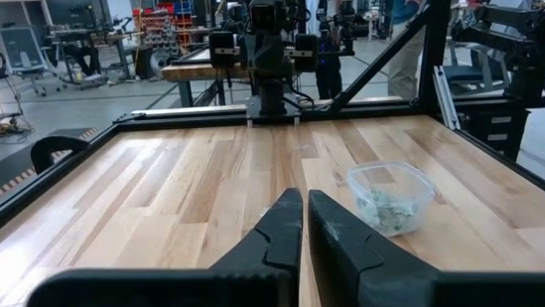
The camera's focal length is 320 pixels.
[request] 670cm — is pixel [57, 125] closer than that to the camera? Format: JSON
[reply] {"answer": true}
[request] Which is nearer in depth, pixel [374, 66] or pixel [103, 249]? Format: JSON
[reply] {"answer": "pixel [103, 249]"}
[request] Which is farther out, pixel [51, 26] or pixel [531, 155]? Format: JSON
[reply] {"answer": "pixel [51, 26]"}
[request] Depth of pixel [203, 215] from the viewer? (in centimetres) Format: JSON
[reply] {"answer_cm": 43}
